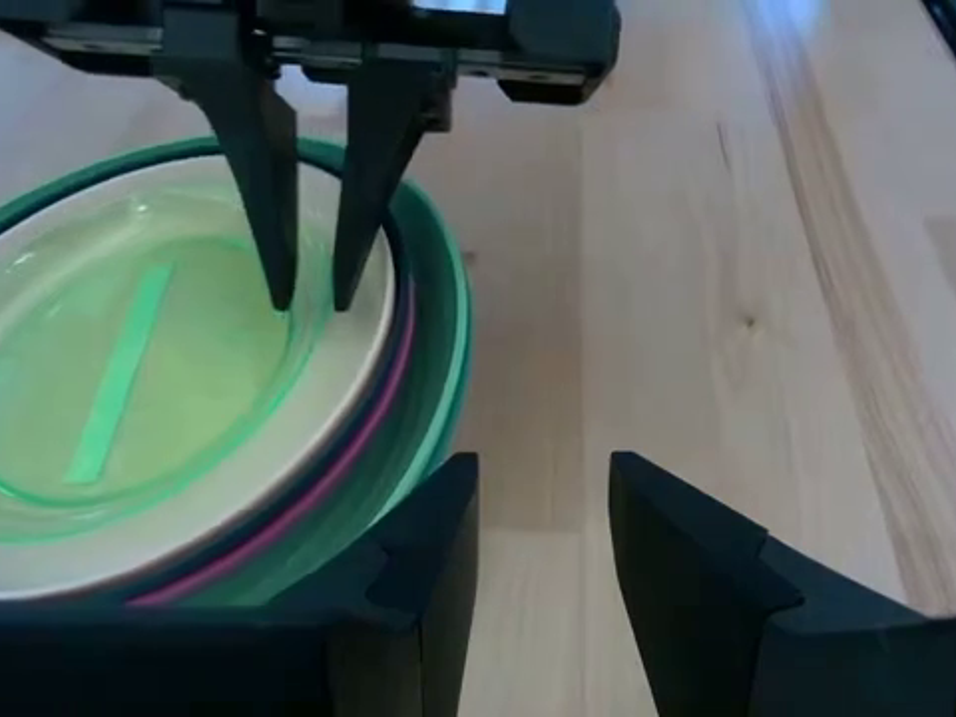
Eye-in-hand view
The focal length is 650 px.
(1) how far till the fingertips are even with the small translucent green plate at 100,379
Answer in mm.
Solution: roughly 127 mm
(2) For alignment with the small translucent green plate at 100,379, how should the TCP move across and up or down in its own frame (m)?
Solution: left 0.154 m; down 0.032 m
